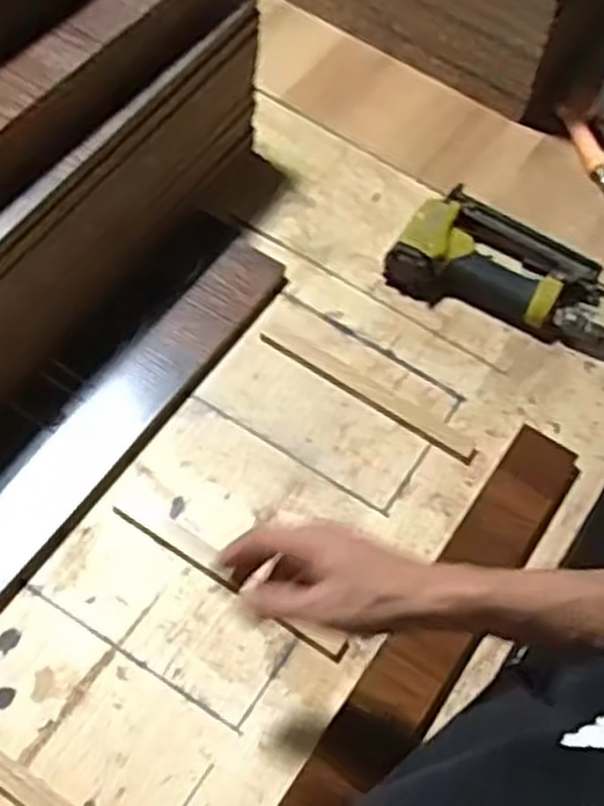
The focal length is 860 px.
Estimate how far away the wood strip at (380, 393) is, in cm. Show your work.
Opposite edges: (266, 329), (475, 456)
Physical span ≈ 23.6 cm
Apparent span = sqrt((475 - 266)^2 + (456 - 329)^2) = 245 px
Depth = focal length * physical span / apparent span = 860 * 23.6 / 245 = 82.8 cm
